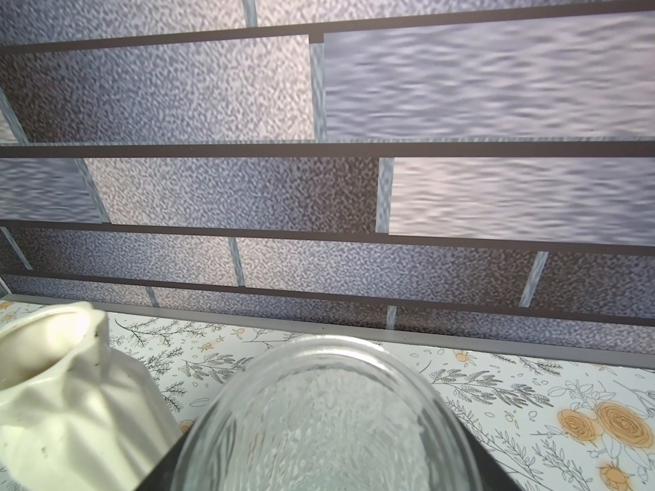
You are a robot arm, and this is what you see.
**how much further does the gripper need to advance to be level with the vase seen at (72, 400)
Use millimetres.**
18 millimetres

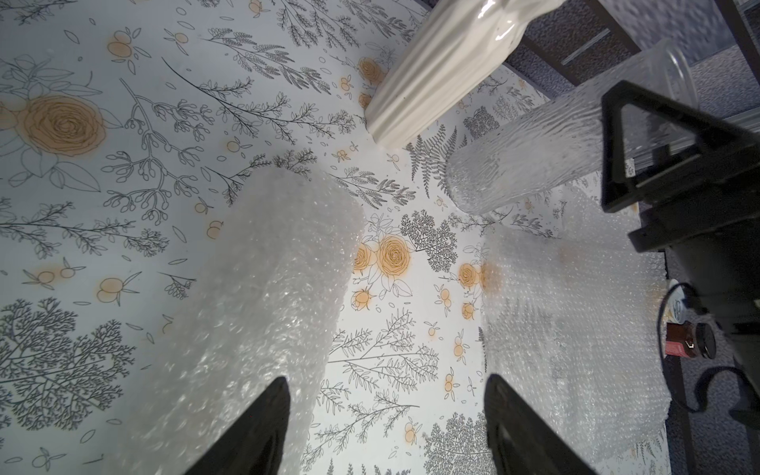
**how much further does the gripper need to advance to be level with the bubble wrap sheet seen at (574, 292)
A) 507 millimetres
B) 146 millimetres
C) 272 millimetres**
C

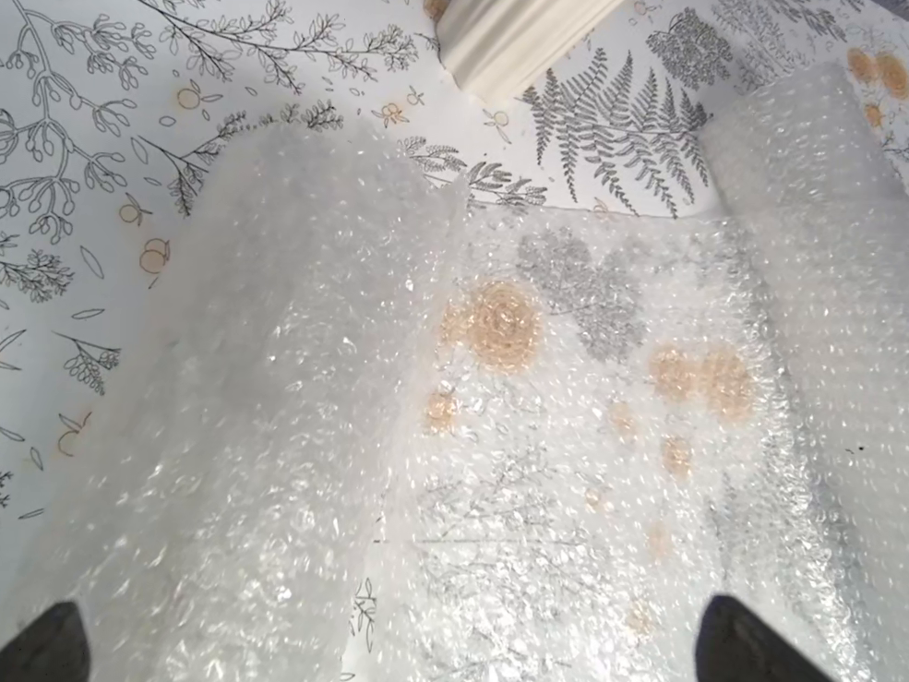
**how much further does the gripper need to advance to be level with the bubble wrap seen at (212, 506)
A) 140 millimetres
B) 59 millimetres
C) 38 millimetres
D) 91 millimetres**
B

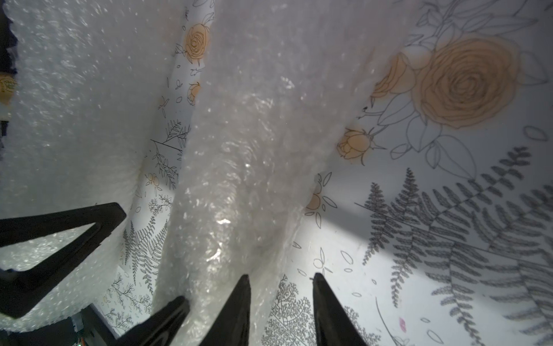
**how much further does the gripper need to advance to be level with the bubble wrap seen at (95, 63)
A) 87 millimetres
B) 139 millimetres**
A

